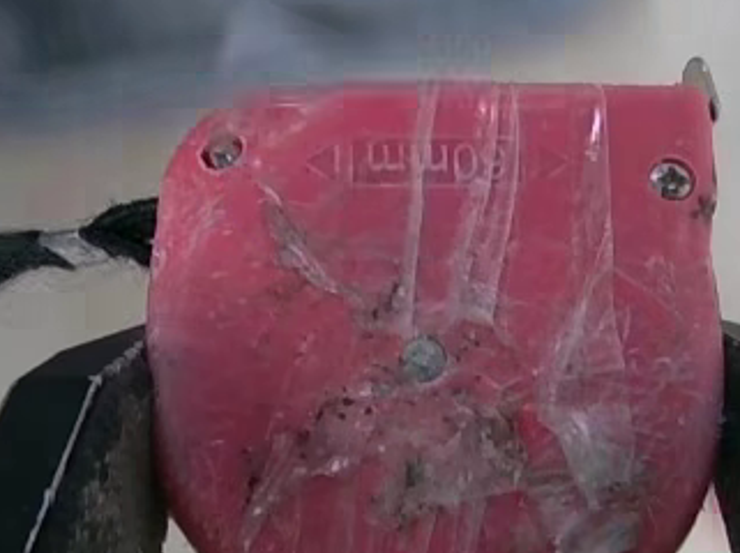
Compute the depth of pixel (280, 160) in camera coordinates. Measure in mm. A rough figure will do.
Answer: 89
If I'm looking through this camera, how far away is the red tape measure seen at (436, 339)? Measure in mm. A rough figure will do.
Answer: 85
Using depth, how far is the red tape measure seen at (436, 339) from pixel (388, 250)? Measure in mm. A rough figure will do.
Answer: 10
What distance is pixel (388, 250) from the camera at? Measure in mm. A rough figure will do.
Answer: 87
